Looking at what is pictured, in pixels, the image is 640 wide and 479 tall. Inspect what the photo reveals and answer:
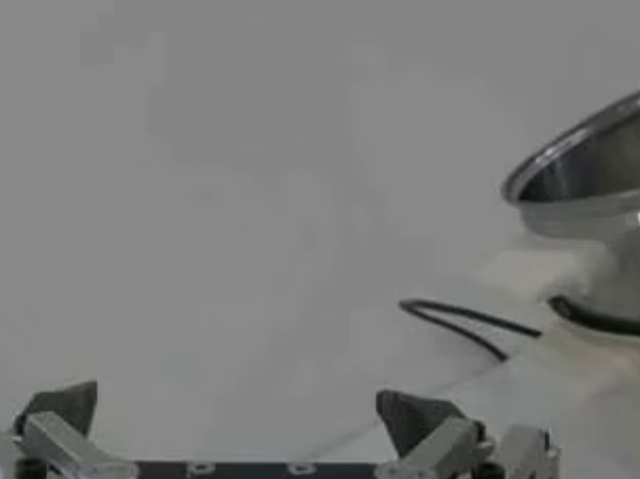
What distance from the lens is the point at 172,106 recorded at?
0.644 meters

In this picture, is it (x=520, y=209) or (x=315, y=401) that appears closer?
(x=520, y=209)

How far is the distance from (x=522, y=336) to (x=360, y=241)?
0.194 metres

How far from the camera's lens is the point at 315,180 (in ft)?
2.248

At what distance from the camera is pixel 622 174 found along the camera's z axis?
1.687ft

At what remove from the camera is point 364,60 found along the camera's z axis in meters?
0.689

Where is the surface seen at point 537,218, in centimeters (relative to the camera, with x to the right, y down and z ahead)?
(11.3, -1.1, 39.4)

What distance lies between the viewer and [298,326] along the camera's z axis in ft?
2.270

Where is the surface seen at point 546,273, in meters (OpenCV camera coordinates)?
(0.109, 0.017, 0.369)

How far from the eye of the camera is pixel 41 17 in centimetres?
60.6

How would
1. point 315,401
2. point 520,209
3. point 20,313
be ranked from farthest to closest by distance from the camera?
point 315,401 > point 20,313 > point 520,209

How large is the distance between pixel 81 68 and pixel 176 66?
0.088m

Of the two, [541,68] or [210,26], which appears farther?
[541,68]

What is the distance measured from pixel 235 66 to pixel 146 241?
18.6 centimetres

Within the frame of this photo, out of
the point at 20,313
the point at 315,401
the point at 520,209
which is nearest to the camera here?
the point at 520,209

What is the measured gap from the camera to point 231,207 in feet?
2.185

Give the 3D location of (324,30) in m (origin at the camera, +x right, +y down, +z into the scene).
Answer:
(0.002, -0.199, 0.676)

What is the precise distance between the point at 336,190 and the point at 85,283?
25.8cm

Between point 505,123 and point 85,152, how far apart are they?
1.354ft

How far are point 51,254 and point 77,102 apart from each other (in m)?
0.144

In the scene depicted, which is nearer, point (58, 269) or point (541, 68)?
point (58, 269)

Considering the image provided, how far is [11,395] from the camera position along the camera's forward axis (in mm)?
623

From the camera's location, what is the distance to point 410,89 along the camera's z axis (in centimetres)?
70.3
